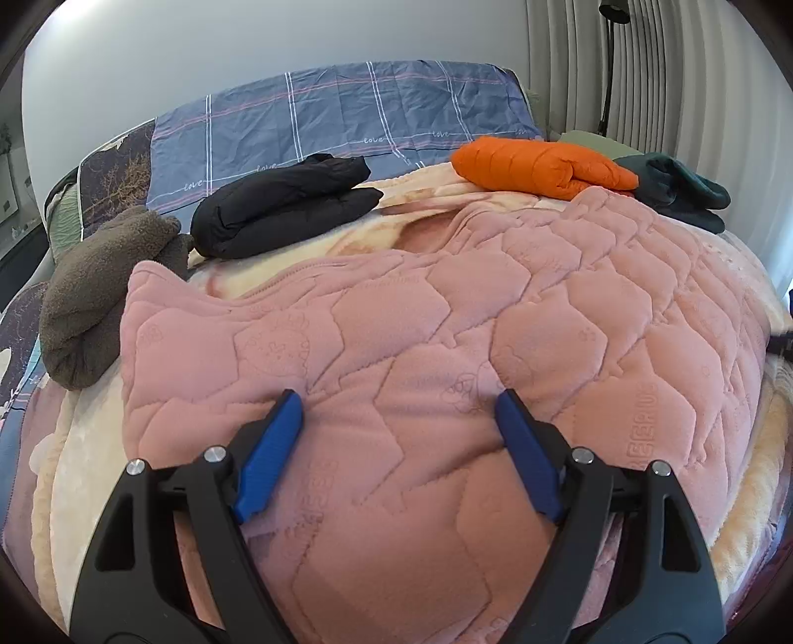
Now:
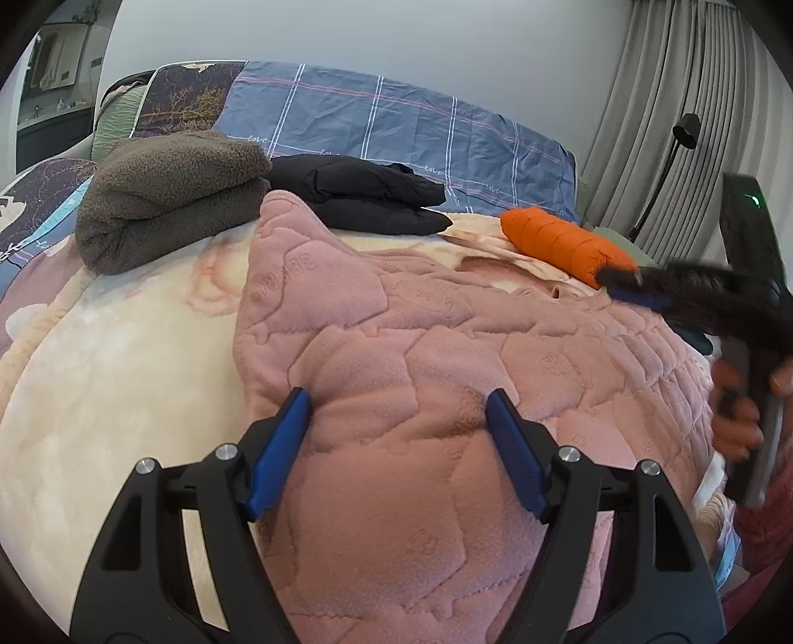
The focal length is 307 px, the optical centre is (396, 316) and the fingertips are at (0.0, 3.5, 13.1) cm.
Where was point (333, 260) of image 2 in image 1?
[179, 327]
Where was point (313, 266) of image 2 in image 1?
[160, 337]
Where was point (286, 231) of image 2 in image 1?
[140, 304]
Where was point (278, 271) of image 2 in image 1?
[131, 347]
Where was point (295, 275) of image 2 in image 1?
[143, 348]
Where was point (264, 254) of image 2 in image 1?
[124, 333]
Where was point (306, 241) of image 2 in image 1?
[157, 312]
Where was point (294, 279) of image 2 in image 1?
[142, 353]
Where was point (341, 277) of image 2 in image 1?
[186, 344]
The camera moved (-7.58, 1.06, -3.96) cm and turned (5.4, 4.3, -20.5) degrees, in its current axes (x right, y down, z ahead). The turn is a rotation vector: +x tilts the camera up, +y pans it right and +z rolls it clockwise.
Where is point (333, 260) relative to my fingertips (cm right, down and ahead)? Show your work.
Same point in image 1: (179, 327)
Lens distortion: too large to triangulate
Depth by eye: about 15.3 cm
Right of the camera = (x - centre x) * depth / focal length = (333 - 396) * 15.3 / 307 = -3.1 cm
Down from the camera = (y - centre y) * depth / focal length = (260 - 316) * 15.3 / 307 = -2.8 cm
From the fingertips = (right, down, depth) - fingertips = (-3.1, -2.8, 15.3) - (0.0, 3.5, 13.1) = (-3.1, -6.3, 2.2) cm
Would the fingertips close on that exact spot? no
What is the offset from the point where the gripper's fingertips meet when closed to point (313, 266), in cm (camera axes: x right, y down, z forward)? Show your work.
Same point in image 1: (160, 337)
Lens distortion: too large to triangulate
Depth by eye: about 14.6 cm
Right of the camera: about -4.1 cm
Down from the camera: about -2.4 cm
From the fingertips = (right, down, depth) - fingertips = (-4.1, -2.4, 14.6) - (0.0, 3.5, 13.1) = (-4.1, -5.9, 1.5) cm
Would the fingertips close on that exact spot? no
